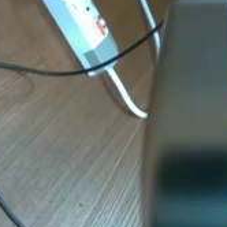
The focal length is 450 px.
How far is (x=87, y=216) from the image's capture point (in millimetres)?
466

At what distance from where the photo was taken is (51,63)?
0.49m

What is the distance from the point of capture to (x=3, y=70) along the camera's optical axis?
1.417 ft

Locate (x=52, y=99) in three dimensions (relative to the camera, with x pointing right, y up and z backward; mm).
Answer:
(-59, 15, -473)

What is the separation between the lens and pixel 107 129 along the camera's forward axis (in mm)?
535

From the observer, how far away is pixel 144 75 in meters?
0.64

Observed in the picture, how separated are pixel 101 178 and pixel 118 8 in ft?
0.85

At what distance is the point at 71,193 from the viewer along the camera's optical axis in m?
0.46

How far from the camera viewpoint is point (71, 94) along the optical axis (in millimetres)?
499

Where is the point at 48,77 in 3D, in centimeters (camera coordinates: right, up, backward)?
(-6.4, 3.8, -47.7)

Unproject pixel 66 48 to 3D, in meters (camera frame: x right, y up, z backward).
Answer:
(-0.050, 0.073, -0.515)

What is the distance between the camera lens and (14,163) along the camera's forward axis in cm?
41.1

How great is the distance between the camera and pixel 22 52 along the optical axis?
45.8 cm

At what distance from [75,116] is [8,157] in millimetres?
106

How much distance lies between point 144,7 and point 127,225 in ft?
1.15
